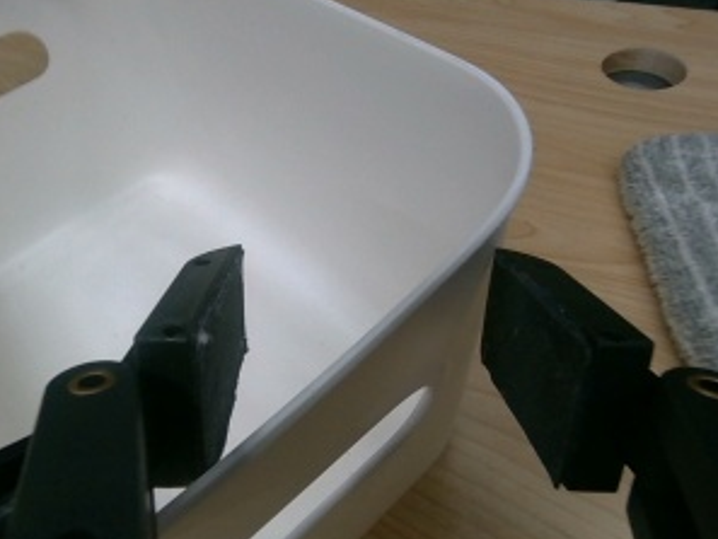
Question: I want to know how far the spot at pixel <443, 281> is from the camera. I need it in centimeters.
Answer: about 8.8 cm

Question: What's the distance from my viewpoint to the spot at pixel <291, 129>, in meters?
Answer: about 0.217 m

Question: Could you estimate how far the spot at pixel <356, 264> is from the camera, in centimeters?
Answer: about 23.1 cm

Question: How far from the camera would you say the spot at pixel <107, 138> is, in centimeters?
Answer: about 27.8 cm

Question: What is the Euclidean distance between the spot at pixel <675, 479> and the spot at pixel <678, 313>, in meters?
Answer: about 0.188 m

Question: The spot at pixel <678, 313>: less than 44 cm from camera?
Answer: yes

